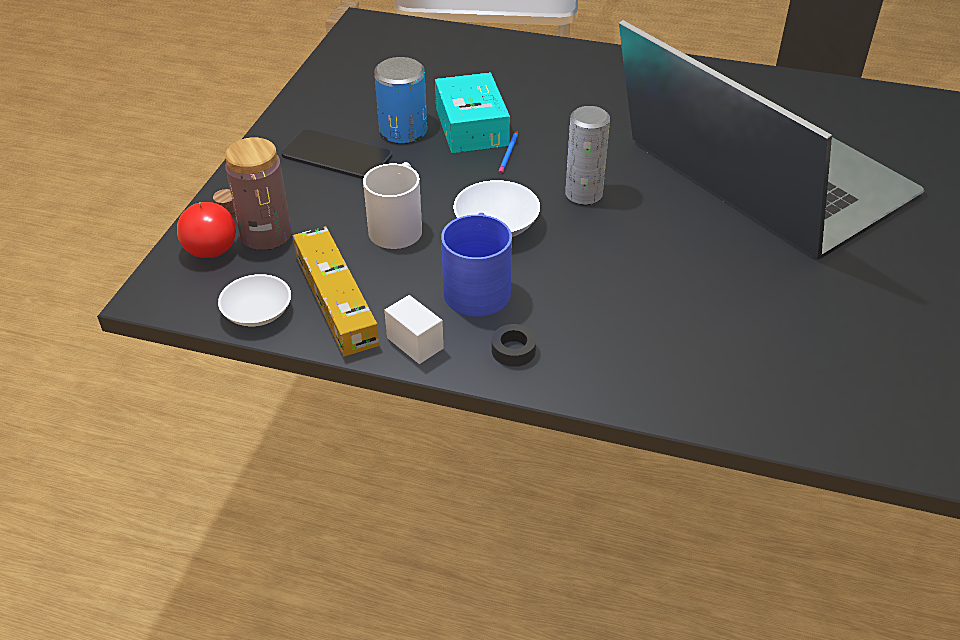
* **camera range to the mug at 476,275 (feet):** 4.0
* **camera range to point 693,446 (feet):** 3.7
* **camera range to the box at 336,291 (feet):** 4.1
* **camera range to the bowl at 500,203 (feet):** 4.7
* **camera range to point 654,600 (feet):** 5.9
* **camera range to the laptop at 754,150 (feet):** 4.3
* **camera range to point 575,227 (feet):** 4.6
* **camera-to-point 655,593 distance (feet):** 6.0
